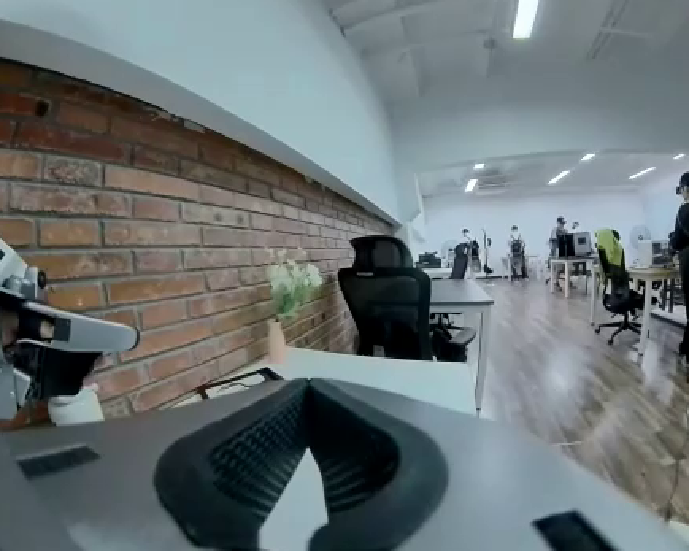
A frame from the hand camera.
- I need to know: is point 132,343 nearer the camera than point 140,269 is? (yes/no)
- yes
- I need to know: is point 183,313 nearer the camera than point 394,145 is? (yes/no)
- yes
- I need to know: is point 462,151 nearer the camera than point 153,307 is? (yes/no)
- no
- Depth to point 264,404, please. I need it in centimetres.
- 9 cm
